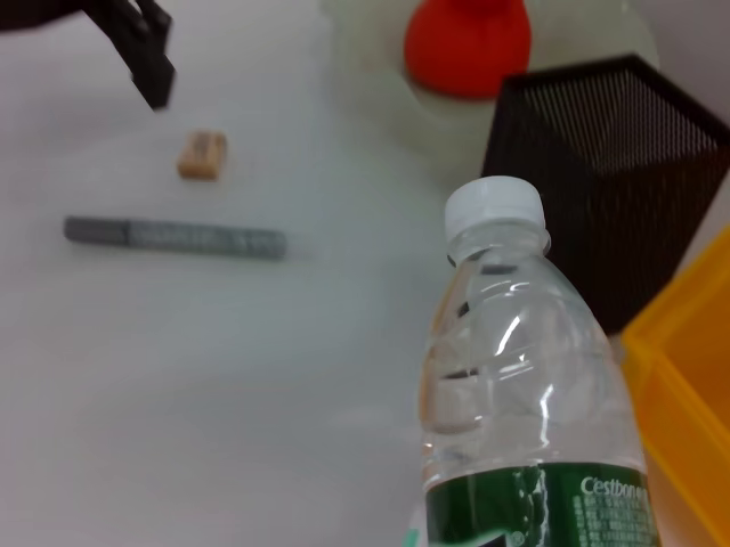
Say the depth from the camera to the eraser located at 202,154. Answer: About 40 centimeters.
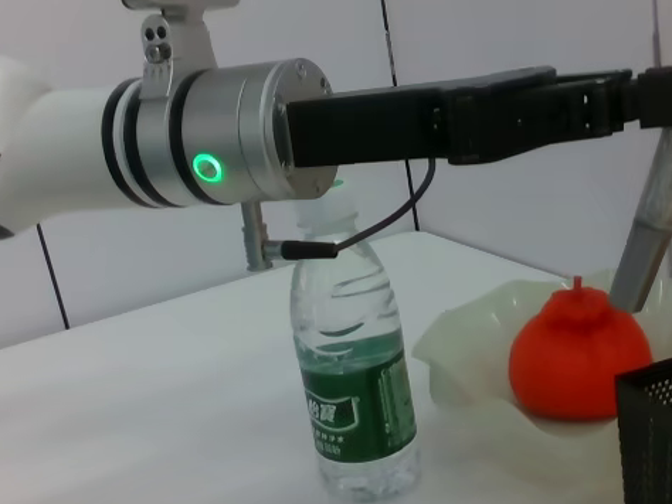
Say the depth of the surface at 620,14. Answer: About 62 centimeters.
